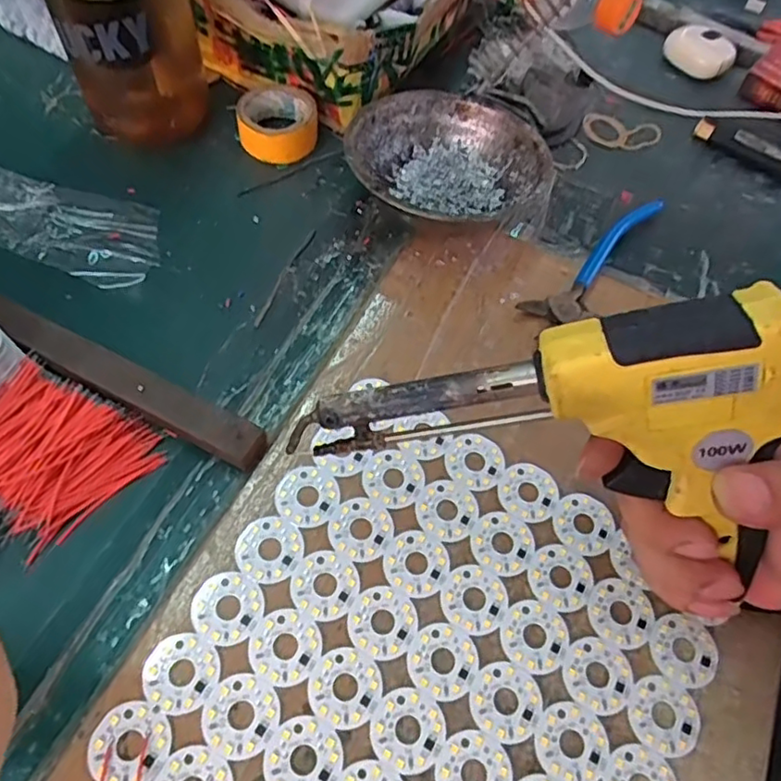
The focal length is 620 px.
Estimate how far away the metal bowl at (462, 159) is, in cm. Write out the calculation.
Endpoints: (344, 136), (553, 181)
Physical size ≈ 14.1 cm
Size in the image = sqrt((553 - 344)^2 + (181 - 136)^2) = 214 px
Depth = focal length * physical size / size in the image = 620 * 14.1 / 214 = 40.9 cm
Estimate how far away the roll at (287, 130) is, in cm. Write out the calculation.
Endpoints: (236, 125), (318, 125)
Physical size ≈ 5.7 cm
Size in the image = 318 - 236 = 82 px
Depth = focal length * physical size / size in the image = 620 * 5.7 / 82 = 43.1 cm
